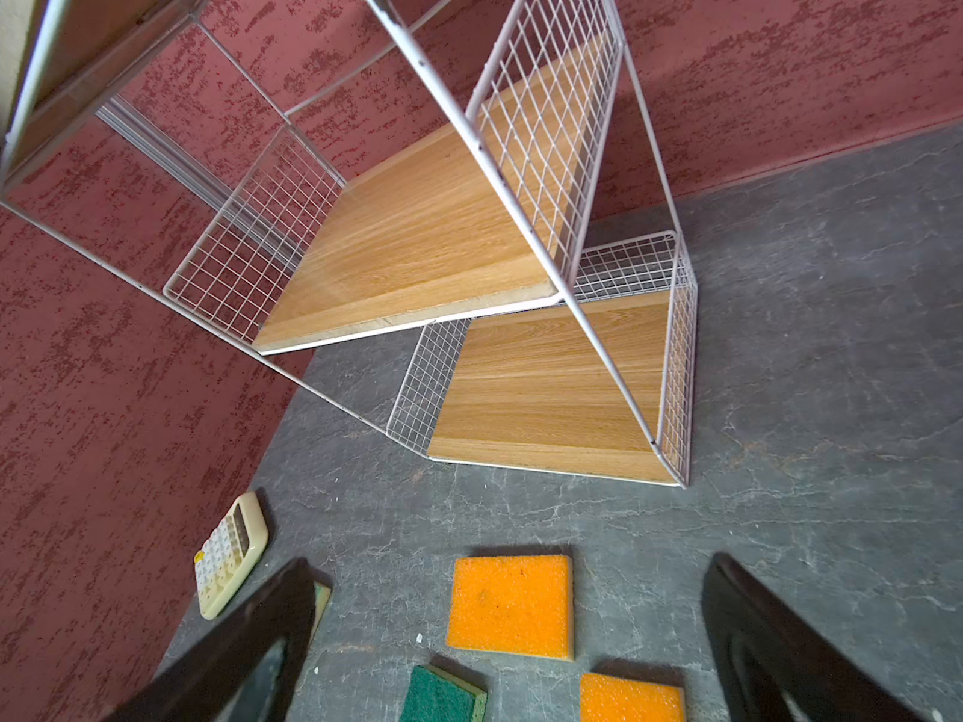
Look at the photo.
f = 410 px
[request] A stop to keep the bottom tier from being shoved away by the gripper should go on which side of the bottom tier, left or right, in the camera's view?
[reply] right
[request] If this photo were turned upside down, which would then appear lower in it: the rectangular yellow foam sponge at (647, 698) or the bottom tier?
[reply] the bottom tier
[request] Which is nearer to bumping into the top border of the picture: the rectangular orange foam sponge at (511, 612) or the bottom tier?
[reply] the bottom tier
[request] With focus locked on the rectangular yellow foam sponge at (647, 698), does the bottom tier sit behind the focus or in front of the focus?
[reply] behind the focus
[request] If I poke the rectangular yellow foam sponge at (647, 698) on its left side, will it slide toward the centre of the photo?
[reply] no
